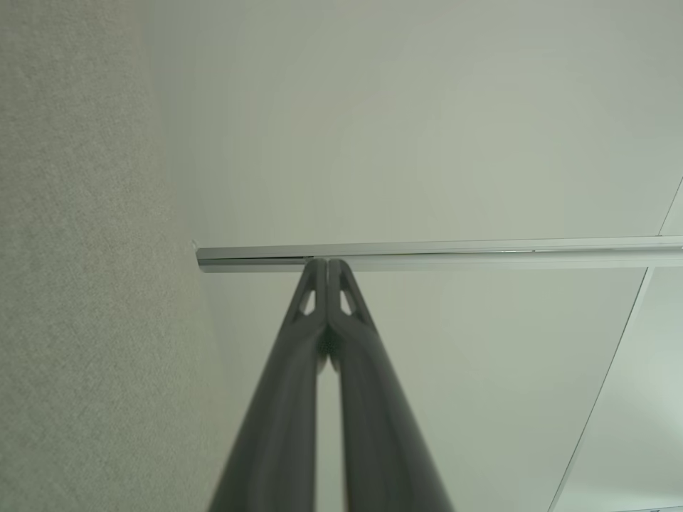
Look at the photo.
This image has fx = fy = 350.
Taking depth into account, the spot at pixel <163, 217> and the spot at pixel <201, 43> are 41 cm apart.
From the viewpoint of this photo, the spot at pixel <229, 337> is 84 cm away.
The estimated depth of the spot at pixel <487, 335> from the camera is 83 cm.
